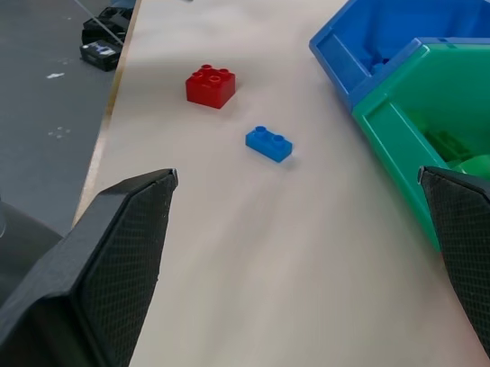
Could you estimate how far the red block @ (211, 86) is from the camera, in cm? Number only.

28.7

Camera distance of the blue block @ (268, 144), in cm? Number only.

25.2

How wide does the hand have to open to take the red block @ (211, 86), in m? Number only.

0.042

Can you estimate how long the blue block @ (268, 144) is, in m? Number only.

0.034

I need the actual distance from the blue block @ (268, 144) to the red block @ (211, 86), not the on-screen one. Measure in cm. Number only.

7.6

